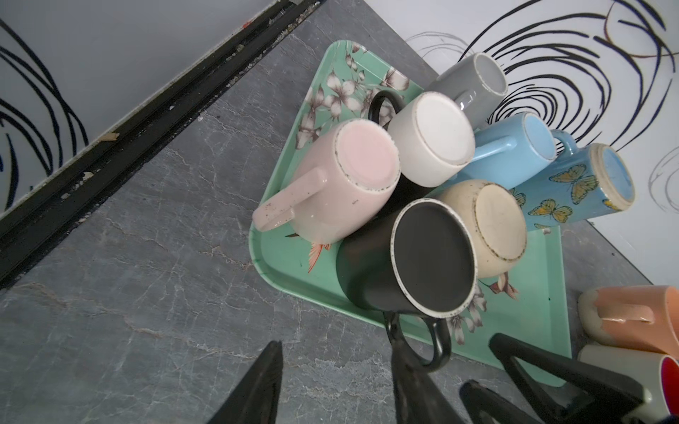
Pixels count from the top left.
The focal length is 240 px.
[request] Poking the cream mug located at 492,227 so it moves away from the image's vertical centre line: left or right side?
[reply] left
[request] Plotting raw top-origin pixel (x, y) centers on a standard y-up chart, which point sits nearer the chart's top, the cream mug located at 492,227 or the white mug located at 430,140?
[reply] the cream mug
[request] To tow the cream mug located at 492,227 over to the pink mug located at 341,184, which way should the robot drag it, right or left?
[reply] left
